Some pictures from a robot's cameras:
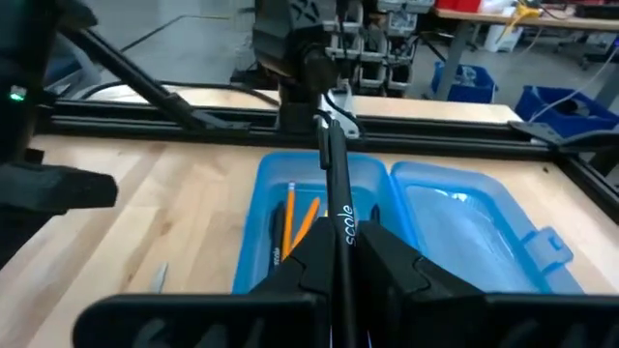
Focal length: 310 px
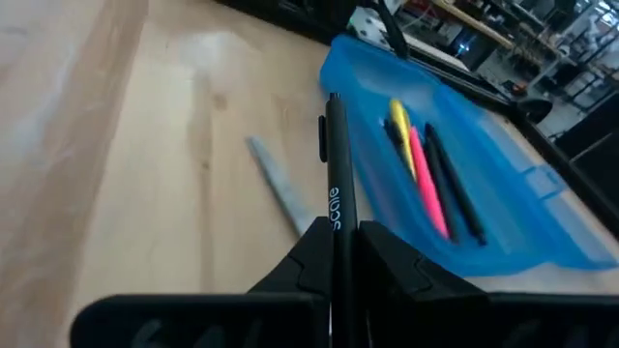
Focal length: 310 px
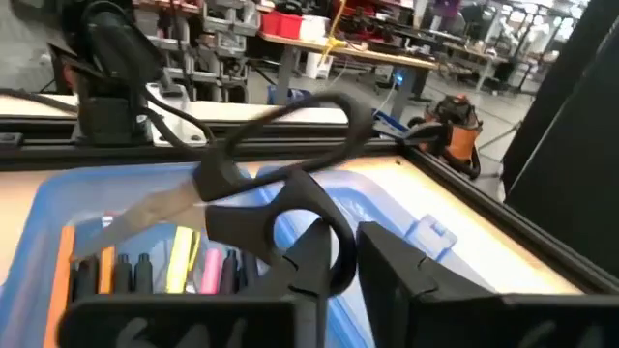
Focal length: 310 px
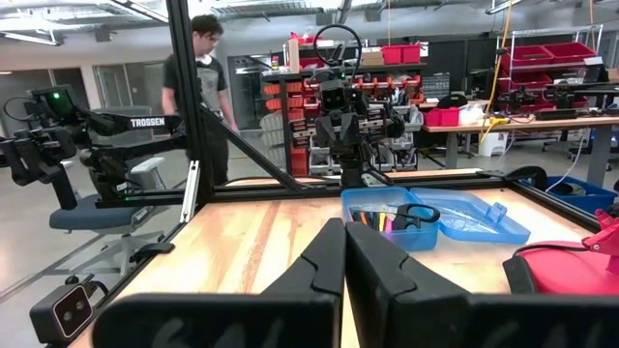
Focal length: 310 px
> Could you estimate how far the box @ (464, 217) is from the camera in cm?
about 58.6cm
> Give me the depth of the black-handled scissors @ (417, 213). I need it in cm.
about 52.4cm
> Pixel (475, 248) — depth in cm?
about 47.6cm
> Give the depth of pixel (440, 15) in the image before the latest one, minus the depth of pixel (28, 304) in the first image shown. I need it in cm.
409.7cm
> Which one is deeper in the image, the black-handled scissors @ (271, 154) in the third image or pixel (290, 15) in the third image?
pixel (290, 15) in the third image
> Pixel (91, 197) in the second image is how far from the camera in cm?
about 12.4cm
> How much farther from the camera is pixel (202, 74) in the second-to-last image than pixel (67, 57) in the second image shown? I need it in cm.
158.2cm
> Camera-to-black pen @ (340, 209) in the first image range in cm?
about 10.6cm
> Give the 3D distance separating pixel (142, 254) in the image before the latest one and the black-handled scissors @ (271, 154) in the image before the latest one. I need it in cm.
about 18.7cm
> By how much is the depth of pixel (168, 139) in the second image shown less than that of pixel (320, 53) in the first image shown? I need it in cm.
19.8cm
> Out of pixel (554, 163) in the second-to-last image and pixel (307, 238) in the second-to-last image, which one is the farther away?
pixel (554, 163) in the second-to-last image
